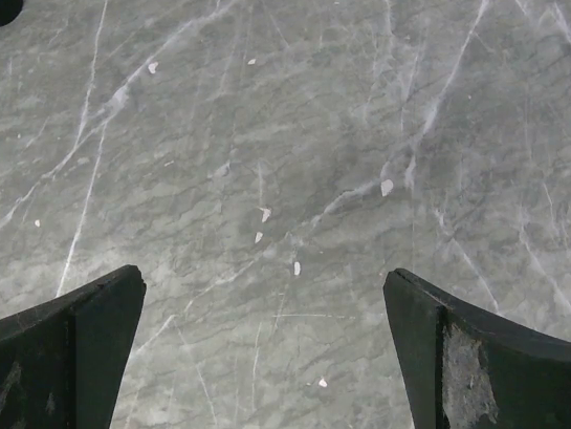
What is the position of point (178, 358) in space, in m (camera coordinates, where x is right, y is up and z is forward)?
(-0.065, -0.087, 0.246)

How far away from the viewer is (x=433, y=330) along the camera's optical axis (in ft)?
0.354

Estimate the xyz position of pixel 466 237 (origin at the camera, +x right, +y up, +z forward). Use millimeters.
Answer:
(106, -14, 242)

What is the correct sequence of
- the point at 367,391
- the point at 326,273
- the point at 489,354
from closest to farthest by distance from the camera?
the point at 489,354 → the point at 367,391 → the point at 326,273

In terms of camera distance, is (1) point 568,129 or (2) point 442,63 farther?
(2) point 442,63

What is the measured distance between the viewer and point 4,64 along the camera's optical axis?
1.087 ft

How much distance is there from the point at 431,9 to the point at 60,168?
0.939ft

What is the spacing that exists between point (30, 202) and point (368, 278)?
0.792 ft

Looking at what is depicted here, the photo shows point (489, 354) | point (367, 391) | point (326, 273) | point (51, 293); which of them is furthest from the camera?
point (51, 293)

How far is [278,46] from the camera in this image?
0.978ft

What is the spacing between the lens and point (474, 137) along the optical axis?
10.19 inches

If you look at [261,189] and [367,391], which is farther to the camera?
[261,189]

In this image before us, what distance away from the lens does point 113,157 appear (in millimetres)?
292

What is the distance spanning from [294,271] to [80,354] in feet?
0.531

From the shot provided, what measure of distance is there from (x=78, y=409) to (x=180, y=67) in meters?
0.261

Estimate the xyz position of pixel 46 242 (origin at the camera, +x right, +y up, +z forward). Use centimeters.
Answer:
(-16.6, -2.0, 28.1)

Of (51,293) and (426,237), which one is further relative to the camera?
(51,293)

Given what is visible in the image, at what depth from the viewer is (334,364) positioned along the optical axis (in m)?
0.233

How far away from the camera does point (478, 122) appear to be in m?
0.261

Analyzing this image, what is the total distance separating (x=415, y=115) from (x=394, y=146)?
0.99 inches

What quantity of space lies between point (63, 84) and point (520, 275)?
344mm

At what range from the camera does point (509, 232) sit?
0.240 meters

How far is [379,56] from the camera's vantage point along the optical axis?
11.20 inches
